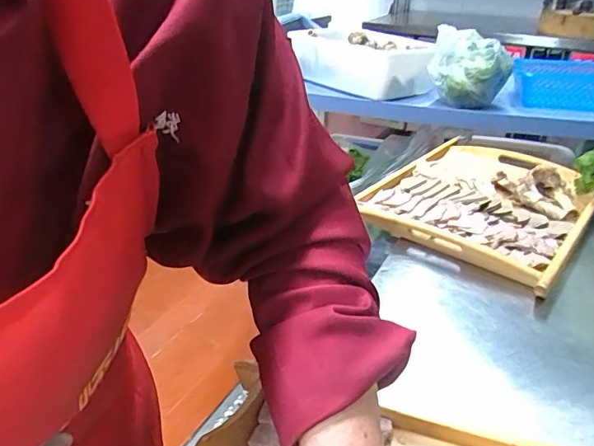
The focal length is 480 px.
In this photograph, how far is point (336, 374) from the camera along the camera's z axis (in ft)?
0.825

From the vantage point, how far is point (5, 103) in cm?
15.5

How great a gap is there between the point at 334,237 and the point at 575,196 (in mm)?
697

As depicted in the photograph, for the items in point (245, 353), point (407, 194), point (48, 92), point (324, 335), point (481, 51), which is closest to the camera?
point (48, 92)

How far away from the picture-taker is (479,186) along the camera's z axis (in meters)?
0.814

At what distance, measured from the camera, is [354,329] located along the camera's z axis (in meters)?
0.264

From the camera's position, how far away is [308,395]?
25.3cm

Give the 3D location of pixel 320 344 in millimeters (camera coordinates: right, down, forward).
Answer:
(12, 66, 258)

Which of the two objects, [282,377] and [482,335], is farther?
[482,335]

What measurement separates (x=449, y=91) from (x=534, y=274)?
0.591 meters

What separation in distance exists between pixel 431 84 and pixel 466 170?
286mm

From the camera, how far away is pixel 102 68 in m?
0.183

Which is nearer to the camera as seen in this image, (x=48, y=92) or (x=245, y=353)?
(x=48, y=92)

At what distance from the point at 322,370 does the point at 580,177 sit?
741 millimetres

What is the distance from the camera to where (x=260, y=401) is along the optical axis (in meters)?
0.387

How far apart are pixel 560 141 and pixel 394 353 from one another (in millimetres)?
1648

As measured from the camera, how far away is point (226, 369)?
1.619 m

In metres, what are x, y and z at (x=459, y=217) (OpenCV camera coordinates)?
(0.234, -0.008, 0.685)

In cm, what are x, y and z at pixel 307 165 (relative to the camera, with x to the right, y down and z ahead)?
(0.6, -3.4, 28.5)

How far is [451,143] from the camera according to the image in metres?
1.038

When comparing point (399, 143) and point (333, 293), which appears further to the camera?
point (399, 143)

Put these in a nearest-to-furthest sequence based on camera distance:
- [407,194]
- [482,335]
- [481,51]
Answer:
[482,335], [407,194], [481,51]

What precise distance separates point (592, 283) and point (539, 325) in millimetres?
214
